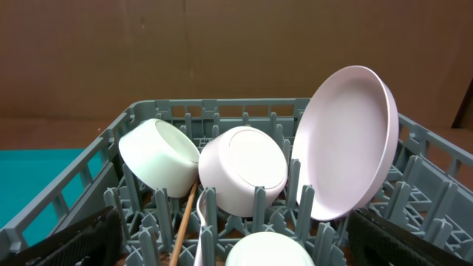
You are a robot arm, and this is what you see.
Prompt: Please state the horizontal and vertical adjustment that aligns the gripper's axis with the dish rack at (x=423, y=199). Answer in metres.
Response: right by 0.270, then down by 0.160

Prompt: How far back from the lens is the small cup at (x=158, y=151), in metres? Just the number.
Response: 0.285

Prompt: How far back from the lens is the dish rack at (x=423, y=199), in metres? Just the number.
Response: 0.341

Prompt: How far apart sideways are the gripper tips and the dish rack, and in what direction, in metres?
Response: right by 0.270

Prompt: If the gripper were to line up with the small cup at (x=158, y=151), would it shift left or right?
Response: left

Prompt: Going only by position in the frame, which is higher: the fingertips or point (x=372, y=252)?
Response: the fingertips

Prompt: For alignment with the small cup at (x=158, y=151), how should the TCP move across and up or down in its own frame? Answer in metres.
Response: left by 0.091, then down by 0.068

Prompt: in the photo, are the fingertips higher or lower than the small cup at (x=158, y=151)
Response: lower

